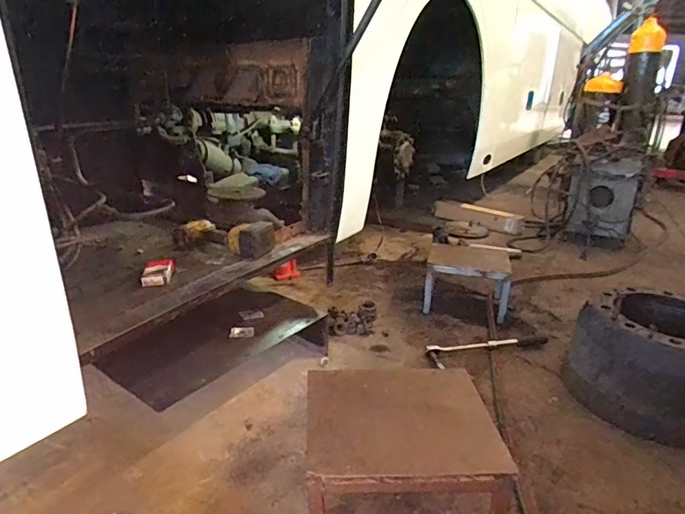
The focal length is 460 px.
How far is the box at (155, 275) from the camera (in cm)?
109.3
